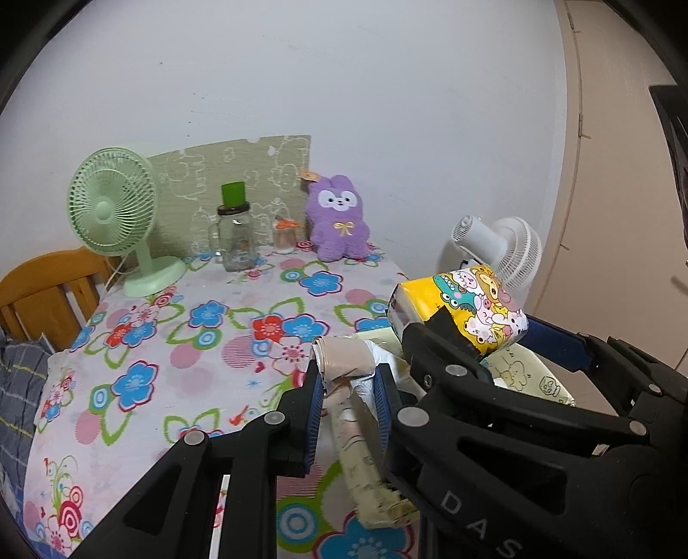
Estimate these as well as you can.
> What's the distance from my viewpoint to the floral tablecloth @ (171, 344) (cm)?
I'd say 34.0 cm.
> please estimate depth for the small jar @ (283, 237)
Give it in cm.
It's 59.2 cm away.
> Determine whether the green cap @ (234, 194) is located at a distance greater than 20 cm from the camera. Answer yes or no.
yes
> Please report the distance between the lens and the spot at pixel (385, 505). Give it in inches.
It's about 4.4 in away.
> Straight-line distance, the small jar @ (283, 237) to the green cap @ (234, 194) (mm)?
They're about 163 mm apart.
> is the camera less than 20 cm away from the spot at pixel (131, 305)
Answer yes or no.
no
